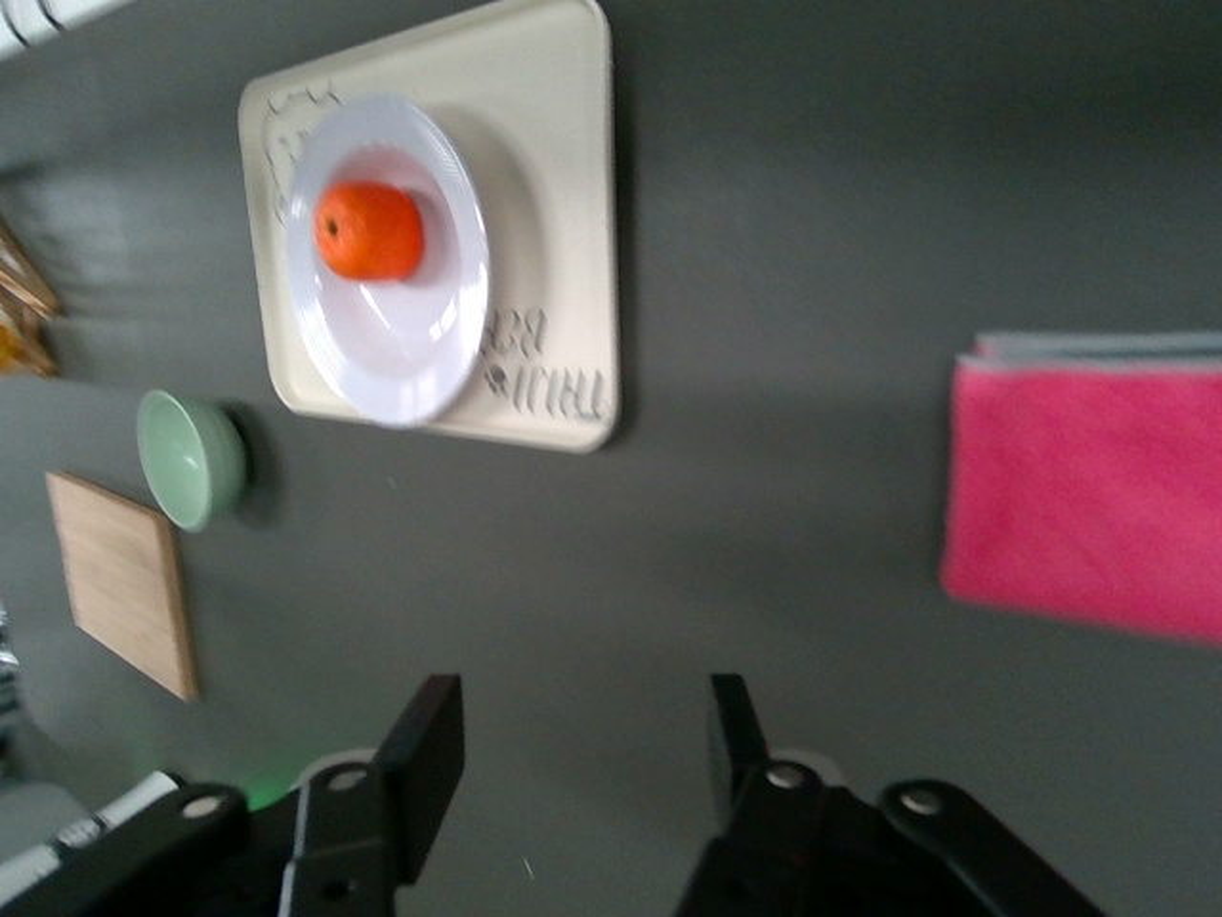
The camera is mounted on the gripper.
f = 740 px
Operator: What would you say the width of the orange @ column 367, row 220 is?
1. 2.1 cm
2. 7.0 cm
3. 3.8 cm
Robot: 2
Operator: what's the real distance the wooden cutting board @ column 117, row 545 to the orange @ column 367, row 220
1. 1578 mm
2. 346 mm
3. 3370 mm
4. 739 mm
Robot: 4
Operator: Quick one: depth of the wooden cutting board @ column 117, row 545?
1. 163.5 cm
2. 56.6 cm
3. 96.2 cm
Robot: 3
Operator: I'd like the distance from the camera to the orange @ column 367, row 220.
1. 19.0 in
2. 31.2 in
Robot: 1
